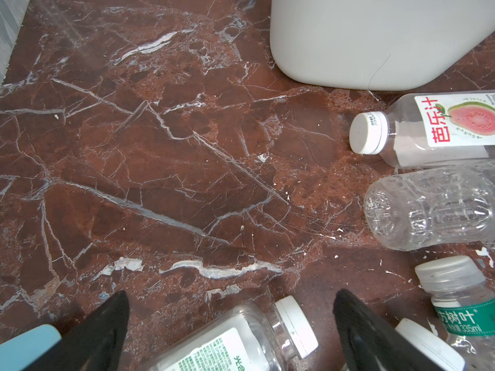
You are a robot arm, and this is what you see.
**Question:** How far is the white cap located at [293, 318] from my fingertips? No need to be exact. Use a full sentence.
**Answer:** The white cap located at [293, 318] lies roughly 10 cm from the fingertips.

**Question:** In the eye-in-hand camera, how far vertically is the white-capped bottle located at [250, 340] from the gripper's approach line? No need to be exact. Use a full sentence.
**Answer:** Relative to where the jaws point in the wrist view, the white-capped bottle located at [250, 340] is 8 cm down.

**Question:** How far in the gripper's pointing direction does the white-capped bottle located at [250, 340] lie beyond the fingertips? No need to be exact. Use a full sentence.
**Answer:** Along where the gripper points, the separation between its tips and the white-capped bottle located at [250, 340] is 3 cm.

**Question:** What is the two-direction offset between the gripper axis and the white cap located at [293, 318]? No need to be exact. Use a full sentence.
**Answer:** The alignment correction needed for the white cap located at [293, 318] in the tool frame is 5 cm right and 7 cm down.

